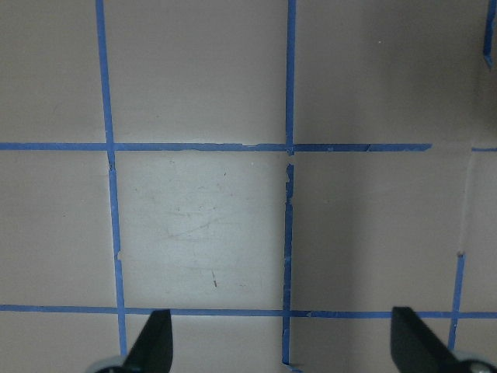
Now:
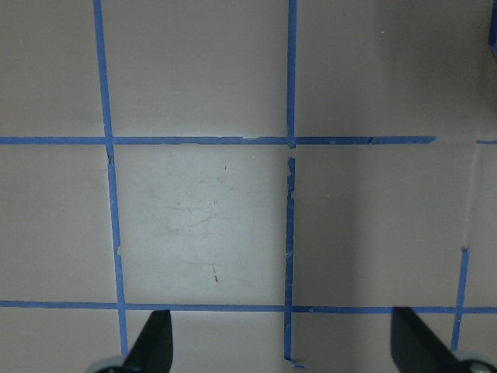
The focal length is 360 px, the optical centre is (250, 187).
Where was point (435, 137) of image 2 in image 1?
[431, 145]
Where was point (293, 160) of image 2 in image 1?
[291, 167]
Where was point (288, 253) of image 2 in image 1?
[286, 258]
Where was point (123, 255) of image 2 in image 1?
[123, 260]
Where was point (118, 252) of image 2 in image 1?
[118, 257]
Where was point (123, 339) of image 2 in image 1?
[123, 343]
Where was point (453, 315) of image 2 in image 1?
[449, 319]
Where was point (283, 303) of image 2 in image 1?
[281, 308]
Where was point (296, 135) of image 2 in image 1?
[294, 142]
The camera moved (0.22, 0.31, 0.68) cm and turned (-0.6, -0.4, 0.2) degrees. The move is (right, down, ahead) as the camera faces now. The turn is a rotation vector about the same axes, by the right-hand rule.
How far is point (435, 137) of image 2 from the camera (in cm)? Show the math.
Match in image 1: (431, 145)
Lens distortion: small
Without the rotation = (431, 145) rotated by (0.6, 0.4, -0.2) degrees = (434, 140)
Disparity in y = 140 - 137 = 3 px, too small to triangulate
Depth by eye ≈ 46.3 cm
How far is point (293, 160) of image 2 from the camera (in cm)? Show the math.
Match in image 1: (291, 167)
Lens distortion: small
Without the rotation = (291, 167) rotated by (0.6, 0.4, -0.2) degrees = (293, 163)
Disparity in y = 163 - 160 = 3 px, too small to triangulate
Depth by eye ≈ 47.5 cm
